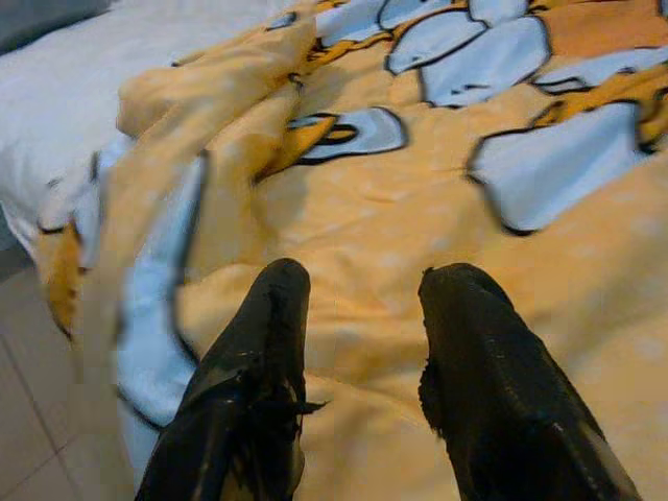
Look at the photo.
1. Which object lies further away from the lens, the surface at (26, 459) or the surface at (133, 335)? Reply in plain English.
The surface at (26, 459) is deeper.
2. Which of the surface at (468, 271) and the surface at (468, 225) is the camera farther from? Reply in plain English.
The surface at (468, 225) is further.
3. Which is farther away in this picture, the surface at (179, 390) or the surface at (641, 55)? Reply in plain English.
the surface at (641, 55)
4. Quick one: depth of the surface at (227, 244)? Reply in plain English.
It's about 22.9cm away.
